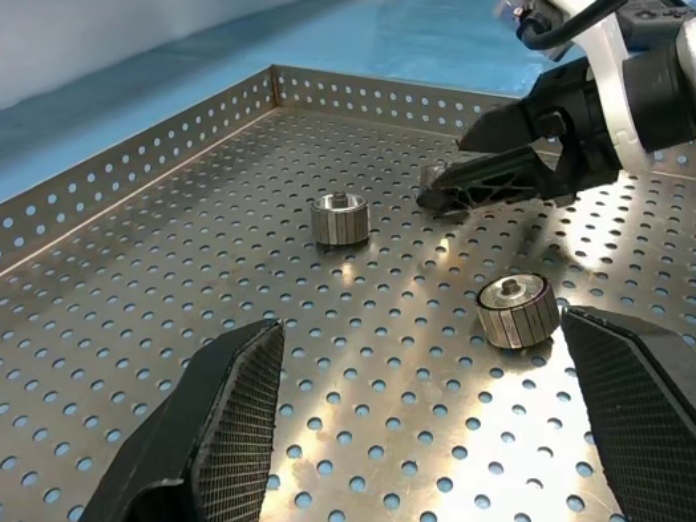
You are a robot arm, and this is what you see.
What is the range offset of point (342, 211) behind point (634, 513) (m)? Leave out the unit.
0.235
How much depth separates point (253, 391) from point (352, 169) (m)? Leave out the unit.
0.326
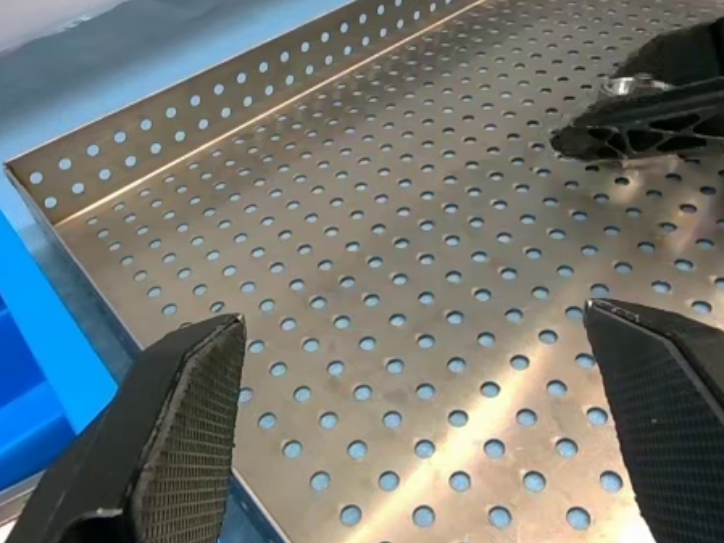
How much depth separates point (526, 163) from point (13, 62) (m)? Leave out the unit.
0.207
